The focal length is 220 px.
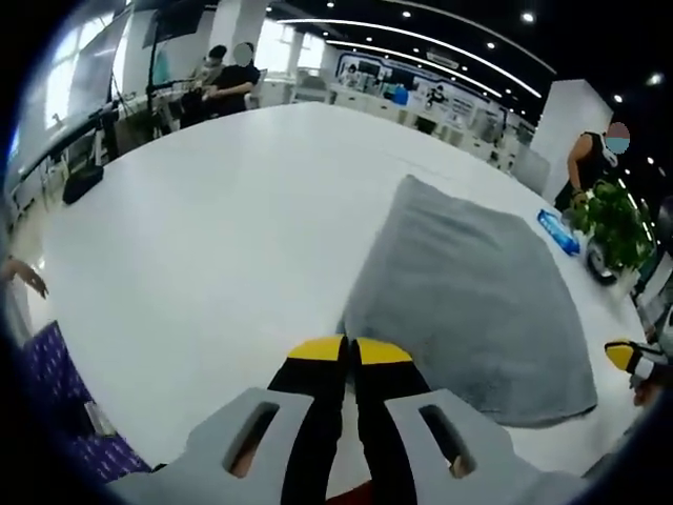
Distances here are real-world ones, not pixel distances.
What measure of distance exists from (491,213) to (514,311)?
0.217m

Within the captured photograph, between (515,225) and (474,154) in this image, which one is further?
(474,154)

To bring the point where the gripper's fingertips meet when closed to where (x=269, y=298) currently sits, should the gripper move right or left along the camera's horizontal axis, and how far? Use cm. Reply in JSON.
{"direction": "left", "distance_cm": 5.0}

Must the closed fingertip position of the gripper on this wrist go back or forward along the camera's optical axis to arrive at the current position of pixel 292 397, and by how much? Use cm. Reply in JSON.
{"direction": "back", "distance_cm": 6.4}

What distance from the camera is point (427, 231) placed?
24.3 cm

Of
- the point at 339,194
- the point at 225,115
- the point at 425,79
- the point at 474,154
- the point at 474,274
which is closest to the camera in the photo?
the point at 474,274

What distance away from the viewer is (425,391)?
6.2 centimetres

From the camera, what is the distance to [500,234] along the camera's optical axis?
0.283 m

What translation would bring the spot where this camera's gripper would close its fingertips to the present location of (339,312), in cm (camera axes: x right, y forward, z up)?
(-0.2, 2.6, 0.3)

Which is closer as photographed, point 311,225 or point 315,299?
point 315,299

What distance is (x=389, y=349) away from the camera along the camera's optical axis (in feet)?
0.314

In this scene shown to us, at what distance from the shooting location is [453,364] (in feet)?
0.417

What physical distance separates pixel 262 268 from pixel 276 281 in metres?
0.016

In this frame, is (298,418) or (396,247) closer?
(298,418)

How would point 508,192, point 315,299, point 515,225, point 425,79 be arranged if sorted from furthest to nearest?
point 425,79 → point 508,192 → point 515,225 → point 315,299

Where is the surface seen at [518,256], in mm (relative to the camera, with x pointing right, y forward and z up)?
(249, 249, -17)

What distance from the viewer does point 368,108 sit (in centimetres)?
218.7

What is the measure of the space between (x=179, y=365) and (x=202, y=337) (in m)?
0.026

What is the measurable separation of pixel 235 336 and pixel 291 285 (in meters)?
0.057

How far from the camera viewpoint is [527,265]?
0.768ft

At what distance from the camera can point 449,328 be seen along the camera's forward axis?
14.9 cm

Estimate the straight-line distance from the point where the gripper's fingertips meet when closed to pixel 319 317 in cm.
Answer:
2.5

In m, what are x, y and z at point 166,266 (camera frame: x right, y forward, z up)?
(-0.146, 0.138, -0.018)

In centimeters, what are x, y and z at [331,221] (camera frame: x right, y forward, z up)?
(-1.4, 22.7, 2.4)

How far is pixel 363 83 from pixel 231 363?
5.903 metres

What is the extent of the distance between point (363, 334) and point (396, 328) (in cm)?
2.5

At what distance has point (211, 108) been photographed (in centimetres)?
140.7
